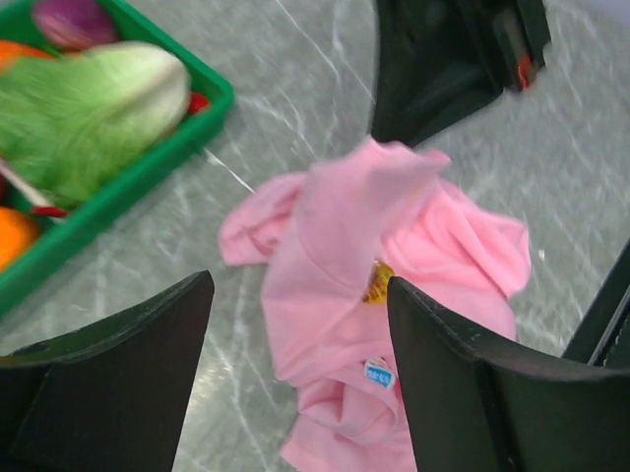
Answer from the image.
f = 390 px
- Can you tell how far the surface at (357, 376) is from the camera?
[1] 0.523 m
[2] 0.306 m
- 2
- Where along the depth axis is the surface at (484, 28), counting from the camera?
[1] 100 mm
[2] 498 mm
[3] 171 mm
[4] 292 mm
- 3
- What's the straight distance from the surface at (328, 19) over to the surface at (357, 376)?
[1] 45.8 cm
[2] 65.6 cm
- 1
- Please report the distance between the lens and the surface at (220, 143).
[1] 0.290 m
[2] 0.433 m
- 2
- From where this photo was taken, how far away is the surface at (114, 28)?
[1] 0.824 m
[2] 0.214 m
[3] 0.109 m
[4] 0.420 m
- 4
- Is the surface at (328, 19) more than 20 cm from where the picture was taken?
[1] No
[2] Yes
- 2
